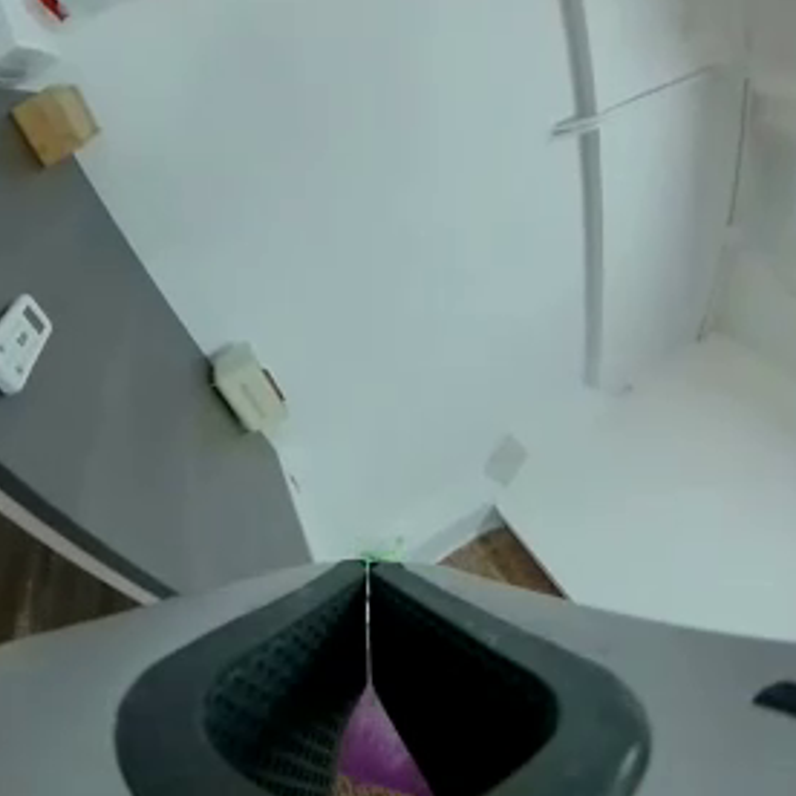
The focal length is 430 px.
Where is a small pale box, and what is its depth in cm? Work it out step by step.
Position in the image: (246, 387)
Edges: (217, 350), (278, 427)
Span in the image = sqrt((278 - 217)^2 + (427 - 350)^2) = 98 px
Real span: about 25.6 cm
Distance = focal length * real span / span in the image = 430 * 25.6 / 98 = 112.3 cm
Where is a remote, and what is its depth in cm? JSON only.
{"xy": [12, 344], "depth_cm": 32.6}
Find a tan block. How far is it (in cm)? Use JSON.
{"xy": [50, 131], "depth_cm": 57.5}
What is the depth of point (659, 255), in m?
1.615
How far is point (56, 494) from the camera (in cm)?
32.0
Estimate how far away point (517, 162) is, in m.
1.197
